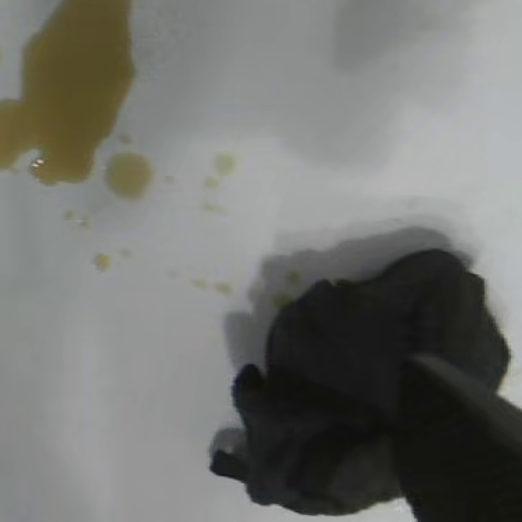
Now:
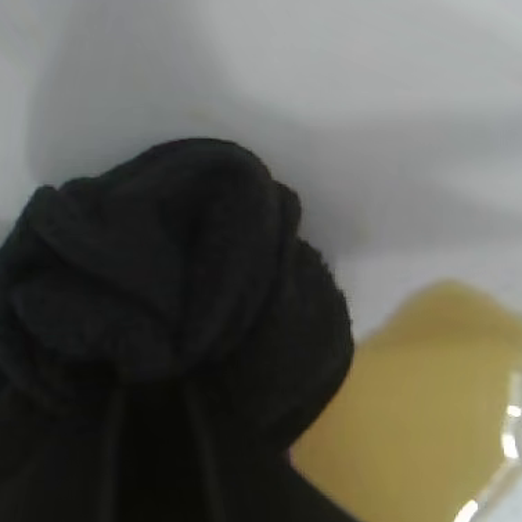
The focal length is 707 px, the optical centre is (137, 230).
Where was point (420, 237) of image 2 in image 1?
out of view
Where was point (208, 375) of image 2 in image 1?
on the gripper
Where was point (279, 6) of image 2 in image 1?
out of view
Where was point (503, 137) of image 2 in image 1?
out of view
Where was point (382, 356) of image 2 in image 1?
[58, 21]
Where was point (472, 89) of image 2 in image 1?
out of view
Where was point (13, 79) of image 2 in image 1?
out of view
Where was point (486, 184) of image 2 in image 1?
out of view
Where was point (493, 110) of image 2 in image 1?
out of view
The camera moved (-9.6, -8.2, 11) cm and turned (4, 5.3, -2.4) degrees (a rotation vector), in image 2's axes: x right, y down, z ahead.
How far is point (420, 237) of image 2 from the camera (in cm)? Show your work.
Same point in image 1: out of view, so can't triangulate
Depth by eye ≈ 13.4 cm
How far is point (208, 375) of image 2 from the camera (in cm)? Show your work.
Same point in image 1: it moves with the camera, so can't triangulate
Depth by eye ≈ 11.2 cm
